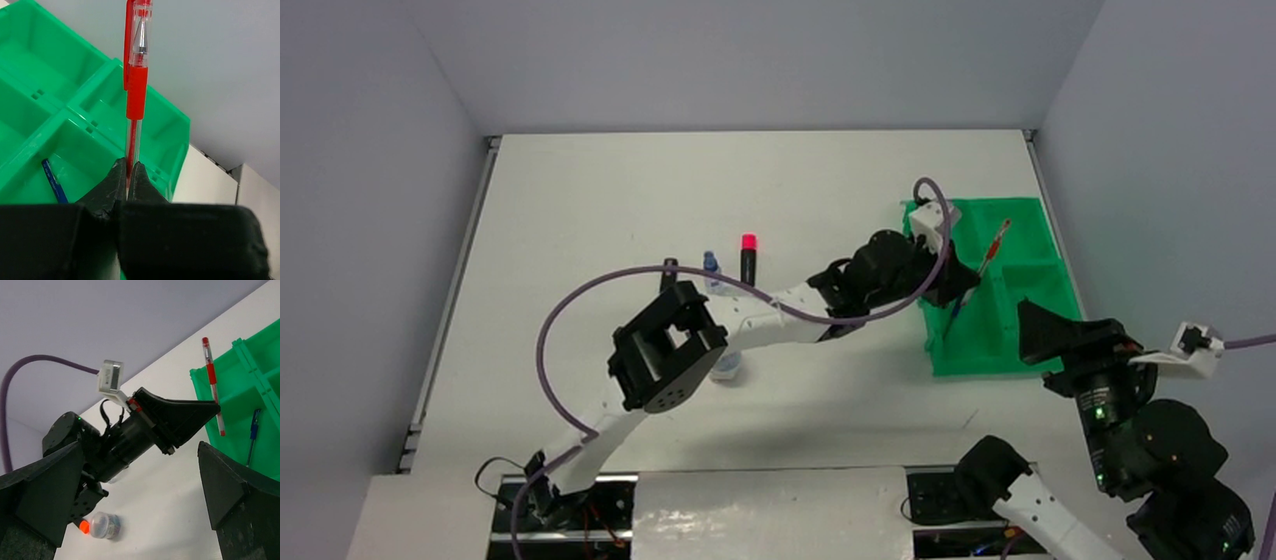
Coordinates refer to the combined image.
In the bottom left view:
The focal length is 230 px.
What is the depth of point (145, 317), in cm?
71.5
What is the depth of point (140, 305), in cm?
68.4
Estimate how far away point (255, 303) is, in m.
0.625
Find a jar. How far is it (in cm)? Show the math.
Position in the image: (102, 526)
Edge pixels: (89, 524), (120, 526)
Apparent span = √((120 − 89)² + (526 − 524)²) = 31 px
Real span ≈ 7.5 cm
Distance = focal length × real span ÷ apparent span = 230 × 7.5 ÷ 31 = 55.6 cm
